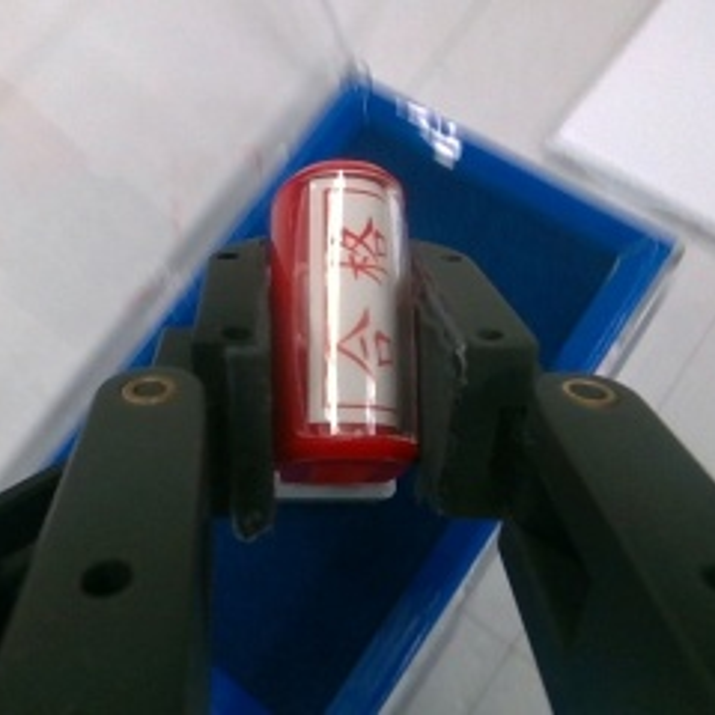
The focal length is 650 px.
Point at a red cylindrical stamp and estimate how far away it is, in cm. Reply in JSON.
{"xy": [344, 347], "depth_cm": 9.6}
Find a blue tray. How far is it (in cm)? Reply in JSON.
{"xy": [335, 591], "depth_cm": 12.5}
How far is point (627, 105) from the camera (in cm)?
15.7
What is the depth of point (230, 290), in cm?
9.8
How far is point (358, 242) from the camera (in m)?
0.102
